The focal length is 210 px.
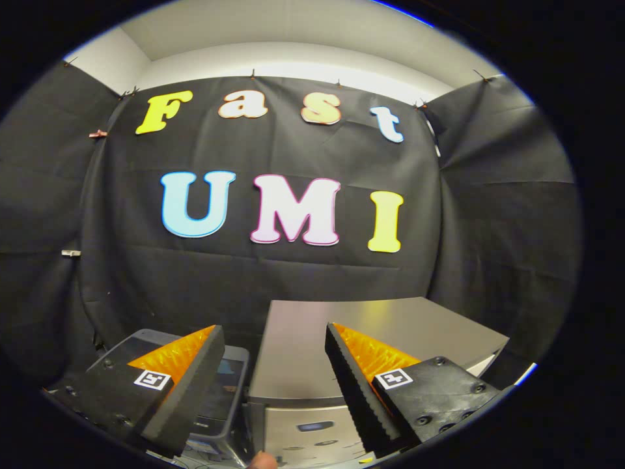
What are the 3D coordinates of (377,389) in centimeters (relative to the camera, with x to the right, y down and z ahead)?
(3.2, 7.4, 6.4)

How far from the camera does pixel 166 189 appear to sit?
0.66 meters

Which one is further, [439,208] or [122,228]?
[439,208]

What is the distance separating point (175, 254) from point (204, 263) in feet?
0.40

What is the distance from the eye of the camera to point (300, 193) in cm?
76.7

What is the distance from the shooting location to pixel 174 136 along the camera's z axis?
0.68 m

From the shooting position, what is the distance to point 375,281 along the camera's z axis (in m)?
0.80

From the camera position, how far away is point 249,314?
0.70 m

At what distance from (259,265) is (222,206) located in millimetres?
277

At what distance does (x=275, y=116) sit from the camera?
0.77 metres

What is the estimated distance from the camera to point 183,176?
0.68 m

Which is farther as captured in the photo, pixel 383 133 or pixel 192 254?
pixel 383 133

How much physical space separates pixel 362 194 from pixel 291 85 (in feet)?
2.30

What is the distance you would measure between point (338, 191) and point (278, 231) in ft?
0.94

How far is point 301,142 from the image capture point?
2.564 ft

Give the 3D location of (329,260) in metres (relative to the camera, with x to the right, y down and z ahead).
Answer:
(0.062, 0.109, 0.769)
